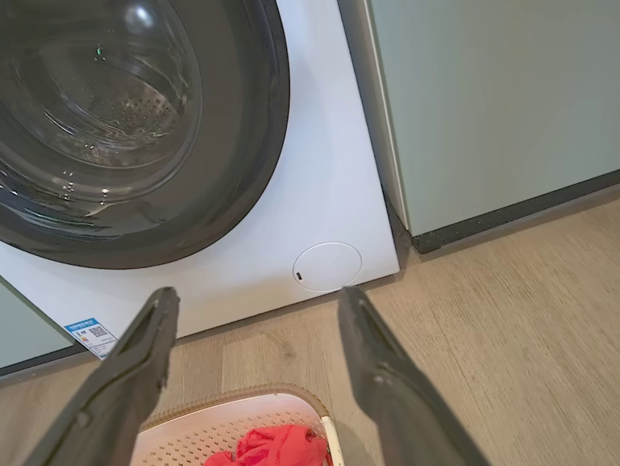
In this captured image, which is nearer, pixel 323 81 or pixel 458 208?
pixel 323 81

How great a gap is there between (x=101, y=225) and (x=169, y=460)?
1.080 ft

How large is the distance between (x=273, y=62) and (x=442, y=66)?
0.22m

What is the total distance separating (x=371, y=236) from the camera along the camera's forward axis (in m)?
0.64

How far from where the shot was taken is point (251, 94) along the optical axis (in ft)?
1.41

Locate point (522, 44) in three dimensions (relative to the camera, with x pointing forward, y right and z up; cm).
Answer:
(51.1, 25.5, 22.8)

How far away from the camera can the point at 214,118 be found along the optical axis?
0.45 meters

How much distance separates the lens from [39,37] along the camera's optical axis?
39.4 centimetres

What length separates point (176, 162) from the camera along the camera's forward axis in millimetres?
503

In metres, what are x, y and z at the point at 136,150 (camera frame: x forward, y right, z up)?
(0.497, -0.227, 0.108)

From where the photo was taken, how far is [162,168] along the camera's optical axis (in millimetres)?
511

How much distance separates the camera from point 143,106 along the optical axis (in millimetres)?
464

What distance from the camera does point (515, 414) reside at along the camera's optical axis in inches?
20.60

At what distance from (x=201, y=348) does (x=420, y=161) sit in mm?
500

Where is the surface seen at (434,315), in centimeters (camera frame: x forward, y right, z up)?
(65.5, 19.2, -12.9)

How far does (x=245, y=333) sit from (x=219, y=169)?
359 mm

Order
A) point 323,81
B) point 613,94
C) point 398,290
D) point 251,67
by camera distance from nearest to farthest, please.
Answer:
point 251,67
point 323,81
point 613,94
point 398,290

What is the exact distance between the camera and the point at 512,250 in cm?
70.8

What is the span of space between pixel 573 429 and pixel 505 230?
343 mm

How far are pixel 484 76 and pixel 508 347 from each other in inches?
14.31

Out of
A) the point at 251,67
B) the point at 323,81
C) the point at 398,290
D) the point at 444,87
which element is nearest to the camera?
the point at 251,67

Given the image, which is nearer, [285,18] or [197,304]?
[285,18]

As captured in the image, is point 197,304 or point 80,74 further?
point 197,304
